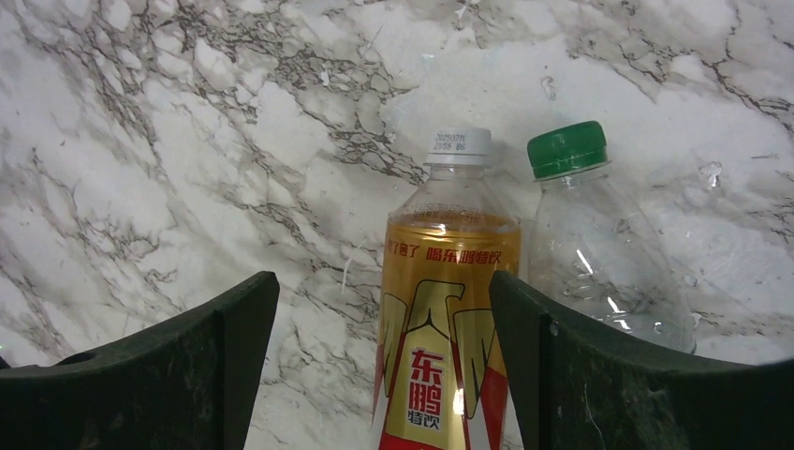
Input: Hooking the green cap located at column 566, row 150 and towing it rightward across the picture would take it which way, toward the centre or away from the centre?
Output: away from the centre
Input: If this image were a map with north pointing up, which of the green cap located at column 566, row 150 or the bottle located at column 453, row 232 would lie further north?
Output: the green cap
